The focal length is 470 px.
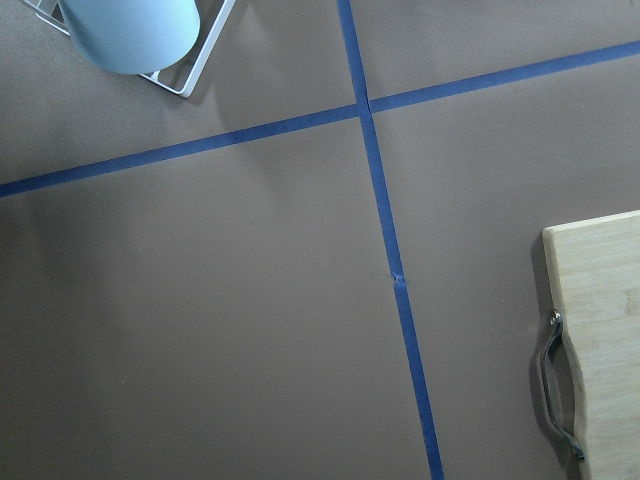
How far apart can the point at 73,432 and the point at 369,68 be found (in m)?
0.373

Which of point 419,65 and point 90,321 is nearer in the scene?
point 419,65

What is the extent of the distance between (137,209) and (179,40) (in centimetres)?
15.0

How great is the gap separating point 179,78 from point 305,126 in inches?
4.06

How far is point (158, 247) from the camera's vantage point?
36.5cm

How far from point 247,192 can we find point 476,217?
174mm

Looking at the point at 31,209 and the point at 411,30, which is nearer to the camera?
the point at 411,30

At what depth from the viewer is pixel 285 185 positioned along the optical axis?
14.02 inches

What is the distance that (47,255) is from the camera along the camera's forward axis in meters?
0.371

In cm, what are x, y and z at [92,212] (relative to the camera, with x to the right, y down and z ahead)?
(-18.0, -2.4, 36.7)

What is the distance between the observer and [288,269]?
36.0 centimetres

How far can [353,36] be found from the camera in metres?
0.346

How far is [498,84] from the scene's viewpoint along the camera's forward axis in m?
0.341

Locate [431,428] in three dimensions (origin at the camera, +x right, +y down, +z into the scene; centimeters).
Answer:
(8.6, 14.4, 36.1)

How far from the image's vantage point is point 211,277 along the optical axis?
0.364 meters

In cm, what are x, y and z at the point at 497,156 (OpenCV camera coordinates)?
(13.1, -6.4, 34.4)

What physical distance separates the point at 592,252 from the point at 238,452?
0.307 m

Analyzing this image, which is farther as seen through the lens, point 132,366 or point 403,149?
point 132,366

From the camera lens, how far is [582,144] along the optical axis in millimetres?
340

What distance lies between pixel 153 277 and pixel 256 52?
191 mm

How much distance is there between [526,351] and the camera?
351 millimetres
